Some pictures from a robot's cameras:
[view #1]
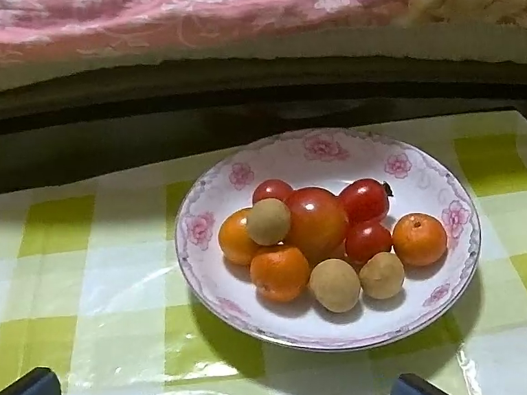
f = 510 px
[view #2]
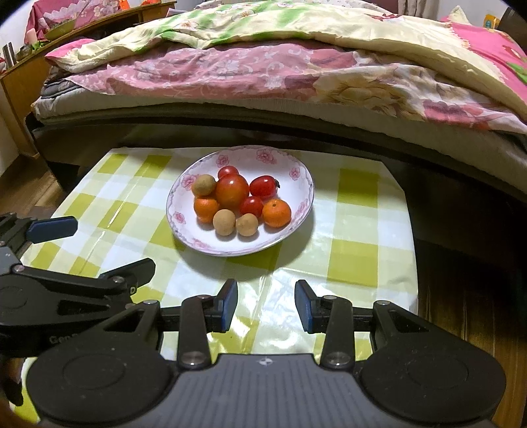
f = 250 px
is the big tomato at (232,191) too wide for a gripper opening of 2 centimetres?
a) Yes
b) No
a
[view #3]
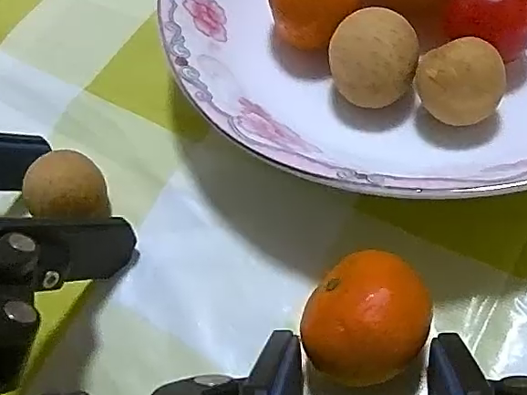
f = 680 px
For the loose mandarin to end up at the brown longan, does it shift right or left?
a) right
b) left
b
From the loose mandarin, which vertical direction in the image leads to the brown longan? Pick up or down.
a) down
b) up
b
